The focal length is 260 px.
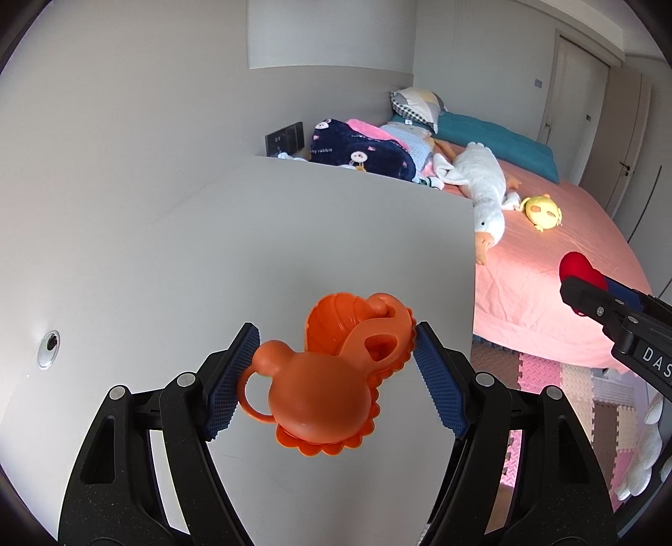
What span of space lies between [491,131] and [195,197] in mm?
1998

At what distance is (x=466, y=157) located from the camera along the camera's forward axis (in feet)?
3.384

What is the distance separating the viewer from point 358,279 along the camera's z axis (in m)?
0.286

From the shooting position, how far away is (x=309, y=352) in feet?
0.304

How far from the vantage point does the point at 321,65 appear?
658 millimetres

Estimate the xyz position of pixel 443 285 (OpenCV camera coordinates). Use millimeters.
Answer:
(123, 20, 283)

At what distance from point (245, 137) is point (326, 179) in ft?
0.779

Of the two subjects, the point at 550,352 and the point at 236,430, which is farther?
the point at 550,352

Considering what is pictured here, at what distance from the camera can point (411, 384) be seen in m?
0.199

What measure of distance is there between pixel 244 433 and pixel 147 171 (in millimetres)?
406

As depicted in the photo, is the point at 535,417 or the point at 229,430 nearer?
the point at 535,417

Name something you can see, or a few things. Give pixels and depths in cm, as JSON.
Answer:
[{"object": "orange moulded-plastic toy", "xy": [336, 378], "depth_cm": 8.2}]

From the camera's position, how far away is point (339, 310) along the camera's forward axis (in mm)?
109

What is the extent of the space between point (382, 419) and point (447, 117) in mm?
2065

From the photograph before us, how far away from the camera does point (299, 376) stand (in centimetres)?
8.2

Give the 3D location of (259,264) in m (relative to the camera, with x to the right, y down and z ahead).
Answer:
(-0.092, -0.004, 0.299)

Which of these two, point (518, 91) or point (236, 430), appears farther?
point (518, 91)

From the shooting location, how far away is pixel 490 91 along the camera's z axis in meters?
1.941
